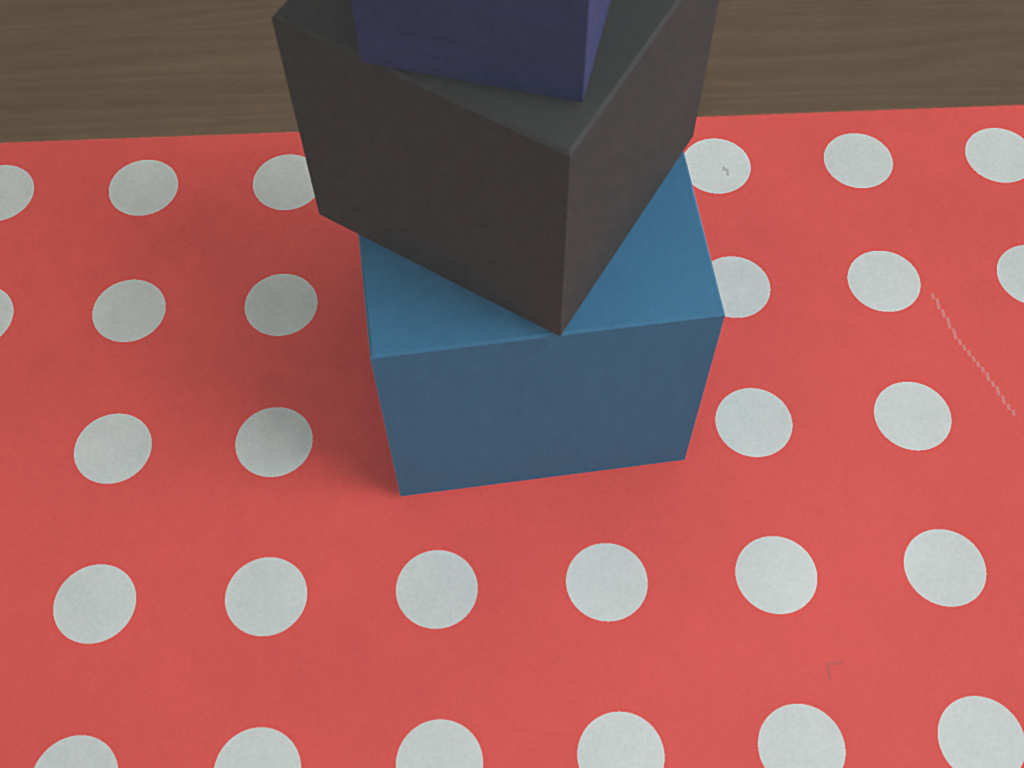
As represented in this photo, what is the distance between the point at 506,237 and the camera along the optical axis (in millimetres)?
177

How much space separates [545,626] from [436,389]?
53 mm

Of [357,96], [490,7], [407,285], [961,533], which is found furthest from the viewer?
[961,533]

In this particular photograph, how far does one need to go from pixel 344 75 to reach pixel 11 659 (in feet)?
0.42

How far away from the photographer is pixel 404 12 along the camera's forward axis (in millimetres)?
149

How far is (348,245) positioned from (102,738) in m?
0.11

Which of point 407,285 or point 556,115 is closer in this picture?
point 556,115

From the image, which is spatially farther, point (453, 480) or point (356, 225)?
point (453, 480)

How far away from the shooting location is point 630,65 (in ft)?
0.52

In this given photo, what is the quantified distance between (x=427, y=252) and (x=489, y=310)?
0.043ft

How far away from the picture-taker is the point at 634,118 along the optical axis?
0.17 meters

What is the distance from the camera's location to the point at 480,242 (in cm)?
18.2

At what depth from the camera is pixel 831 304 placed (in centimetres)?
26.0

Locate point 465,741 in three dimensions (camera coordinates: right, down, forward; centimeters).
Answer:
(-0.8, 6.2, 21.9)

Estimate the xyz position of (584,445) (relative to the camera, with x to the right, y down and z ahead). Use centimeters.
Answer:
(1.3, 1.1, 23.1)

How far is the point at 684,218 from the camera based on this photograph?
203 millimetres

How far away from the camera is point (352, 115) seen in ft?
0.57

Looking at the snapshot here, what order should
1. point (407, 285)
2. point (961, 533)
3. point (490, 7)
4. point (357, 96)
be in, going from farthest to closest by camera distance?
point (961, 533), point (407, 285), point (357, 96), point (490, 7)

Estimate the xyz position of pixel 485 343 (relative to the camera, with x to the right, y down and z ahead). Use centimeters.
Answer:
(-0.4, -0.6, 19.3)

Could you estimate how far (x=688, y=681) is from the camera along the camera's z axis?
0.22m

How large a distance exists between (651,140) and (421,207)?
1.40 inches

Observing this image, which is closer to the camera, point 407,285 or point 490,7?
point 490,7

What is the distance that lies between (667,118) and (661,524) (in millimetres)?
83
